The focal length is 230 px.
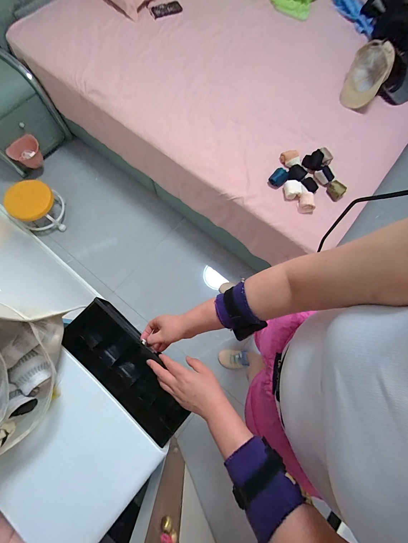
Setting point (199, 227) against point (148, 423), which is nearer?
point (148, 423)

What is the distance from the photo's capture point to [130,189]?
60.27 inches

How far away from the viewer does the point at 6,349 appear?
35.3 centimetres

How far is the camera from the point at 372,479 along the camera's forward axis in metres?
0.215

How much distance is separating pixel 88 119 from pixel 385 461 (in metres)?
1.664

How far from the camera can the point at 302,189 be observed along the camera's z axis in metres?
0.913

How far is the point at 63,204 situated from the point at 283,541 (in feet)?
5.748

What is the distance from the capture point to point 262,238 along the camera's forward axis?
1042 millimetres

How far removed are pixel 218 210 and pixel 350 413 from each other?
3.185ft

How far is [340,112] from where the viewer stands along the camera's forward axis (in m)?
1.025

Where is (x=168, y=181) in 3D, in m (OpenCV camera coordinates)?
(-0.184, -0.466, 1.212)

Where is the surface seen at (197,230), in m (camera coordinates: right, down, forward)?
(-0.042, -0.247, 1.417)

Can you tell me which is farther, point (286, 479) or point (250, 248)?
point (250, 248)

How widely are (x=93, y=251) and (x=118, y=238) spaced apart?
177mm

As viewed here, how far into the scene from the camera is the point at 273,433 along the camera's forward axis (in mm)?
460

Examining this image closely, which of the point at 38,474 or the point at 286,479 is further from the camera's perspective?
the point at 38,474

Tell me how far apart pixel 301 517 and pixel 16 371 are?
1.501 feet

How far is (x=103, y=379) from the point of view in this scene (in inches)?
18.79

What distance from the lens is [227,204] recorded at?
1.019 m

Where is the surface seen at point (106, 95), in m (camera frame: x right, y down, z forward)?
(-0.459, -0.835, 1.110)

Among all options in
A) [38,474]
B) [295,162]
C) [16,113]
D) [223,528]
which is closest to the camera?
[38,474]

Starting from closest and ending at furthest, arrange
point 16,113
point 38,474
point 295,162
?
point 38,474, point 295,162, point 16,113

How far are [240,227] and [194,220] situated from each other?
352mm
